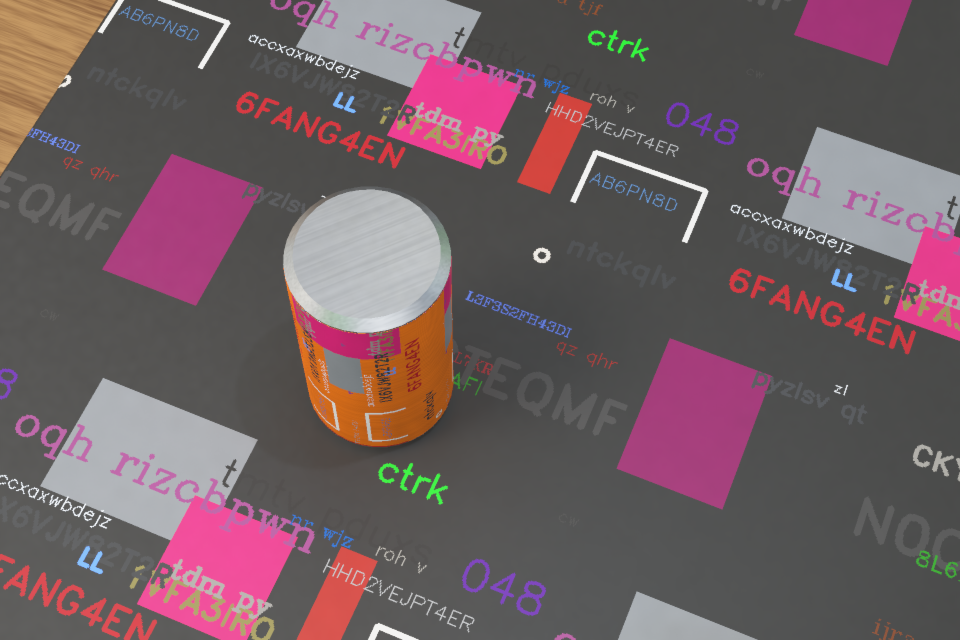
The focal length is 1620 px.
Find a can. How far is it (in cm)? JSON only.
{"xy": [373, 313], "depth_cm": 62.1}
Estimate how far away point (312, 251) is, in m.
0.63
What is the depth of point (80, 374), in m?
0.74
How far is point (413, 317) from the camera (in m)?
0.62
